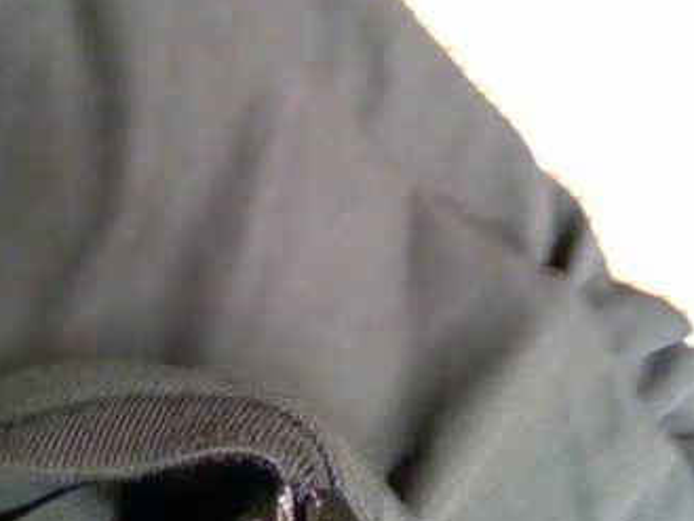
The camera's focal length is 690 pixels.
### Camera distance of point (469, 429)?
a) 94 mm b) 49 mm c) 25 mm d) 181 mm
d

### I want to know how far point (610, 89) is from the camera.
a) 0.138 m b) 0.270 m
b

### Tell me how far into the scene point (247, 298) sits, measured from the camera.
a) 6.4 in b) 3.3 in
a

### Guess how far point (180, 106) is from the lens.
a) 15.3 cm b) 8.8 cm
a

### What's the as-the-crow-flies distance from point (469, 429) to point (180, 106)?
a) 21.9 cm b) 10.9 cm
b

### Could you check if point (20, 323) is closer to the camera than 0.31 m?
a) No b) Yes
b

